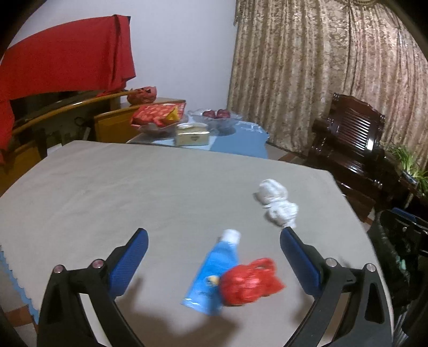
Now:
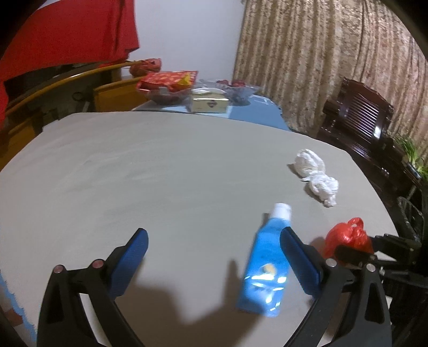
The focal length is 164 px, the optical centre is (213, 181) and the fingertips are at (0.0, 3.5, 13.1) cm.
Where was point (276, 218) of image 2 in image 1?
[223, 242]
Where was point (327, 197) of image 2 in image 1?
[284, 221]
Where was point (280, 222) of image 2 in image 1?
[226, 245]
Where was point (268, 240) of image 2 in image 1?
[216, 258]
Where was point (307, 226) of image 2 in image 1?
[258, 248]
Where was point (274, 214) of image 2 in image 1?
[223, 238]
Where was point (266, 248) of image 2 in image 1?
[214, 264]
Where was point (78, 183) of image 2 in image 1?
[78, 208]
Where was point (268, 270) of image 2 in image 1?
[212, 280]
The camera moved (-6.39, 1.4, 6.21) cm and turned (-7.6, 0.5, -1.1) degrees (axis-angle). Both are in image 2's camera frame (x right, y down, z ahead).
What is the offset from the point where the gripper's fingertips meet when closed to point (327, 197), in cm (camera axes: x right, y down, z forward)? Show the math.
In image 1: (284, 221)
Lens distortion: too large to triangulate
Depth ≈ 23.1 cm
Right of the camera ≈ 19.5 cm
Down from the camera ≈ 2.6 cm
Offset = (right, down, depth) - fingertips = (19.5, 2.6, 23.1) - (0.0, 3.5, 13.1) = (19.5, -0.9, 10.0) cm
Between the fingers? no
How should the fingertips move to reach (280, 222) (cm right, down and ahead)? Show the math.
In image 1: (226, 245)
Lens distortion: too large to triangulate
Depth ≈ 18.0 cm
Right of the camera ≈ 7.9 cm
Down from the camera ≈ 4.9 cm
Offset = (right, down, depth) - fingertips = (7.9, 4.9, 18.0) - (0.0, 3.5, 13.1) = (7.9, 1.4, 4.9) cm
Between the fingers? no
